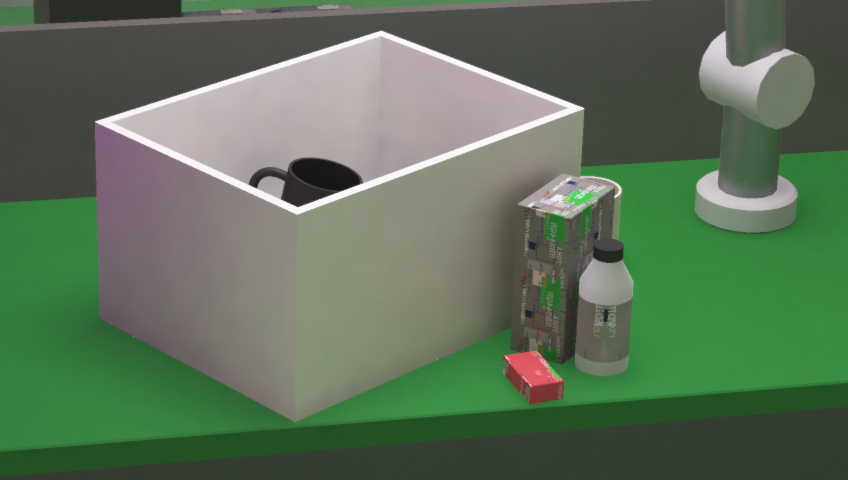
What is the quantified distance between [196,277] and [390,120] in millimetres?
410

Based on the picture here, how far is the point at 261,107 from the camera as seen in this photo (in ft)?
9.211

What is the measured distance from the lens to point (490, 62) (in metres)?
3.221

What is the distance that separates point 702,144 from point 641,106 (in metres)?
0.101

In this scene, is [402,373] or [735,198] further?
[735,198]

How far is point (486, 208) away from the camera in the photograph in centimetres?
266.7

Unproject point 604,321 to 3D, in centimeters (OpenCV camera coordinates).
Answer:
(18.0, 8.1, 264.1)

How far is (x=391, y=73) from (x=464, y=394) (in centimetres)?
44.8

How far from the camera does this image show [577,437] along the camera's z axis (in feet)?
11.394

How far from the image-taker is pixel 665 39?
3.259m

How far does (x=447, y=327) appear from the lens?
2683 millimetres

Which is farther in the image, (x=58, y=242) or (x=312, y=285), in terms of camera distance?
(x=58, y=242)

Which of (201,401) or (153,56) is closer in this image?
(201,401)

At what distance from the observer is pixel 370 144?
2.950m

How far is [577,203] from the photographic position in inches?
104.33

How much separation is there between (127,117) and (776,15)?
731mm

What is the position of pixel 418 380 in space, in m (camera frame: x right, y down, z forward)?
(-0.005, 0.140, 2.647)
